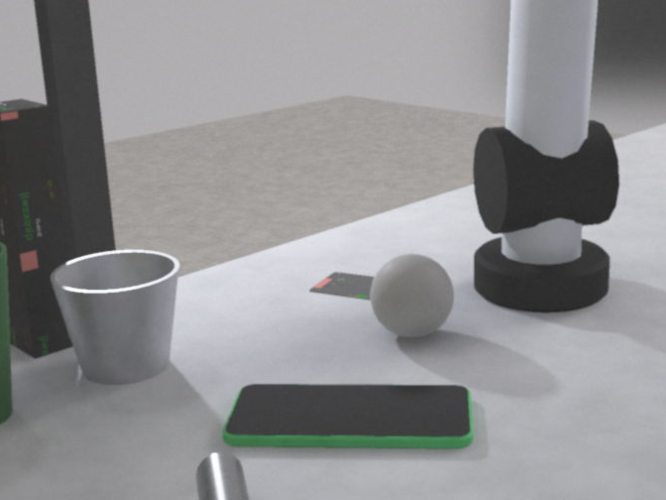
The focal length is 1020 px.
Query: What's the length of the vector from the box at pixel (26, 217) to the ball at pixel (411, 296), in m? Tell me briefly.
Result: The distance is about 0.289 m.
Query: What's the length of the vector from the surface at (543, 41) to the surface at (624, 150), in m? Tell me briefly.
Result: The distance is about 0.646 m.
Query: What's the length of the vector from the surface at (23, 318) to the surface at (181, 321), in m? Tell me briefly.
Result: The distance is about 0.128 m.
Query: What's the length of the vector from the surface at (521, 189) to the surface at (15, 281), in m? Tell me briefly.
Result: The distance is about 0.396 m.
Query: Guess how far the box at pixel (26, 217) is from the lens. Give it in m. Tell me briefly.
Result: Somewhere near 0.756 m.
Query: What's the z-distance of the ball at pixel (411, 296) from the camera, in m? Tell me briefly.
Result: About 0.760 m from the camera.
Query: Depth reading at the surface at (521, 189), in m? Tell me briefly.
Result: 0.806 m, roughly.
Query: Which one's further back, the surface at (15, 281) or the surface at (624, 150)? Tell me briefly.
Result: the surface at (624, 150)
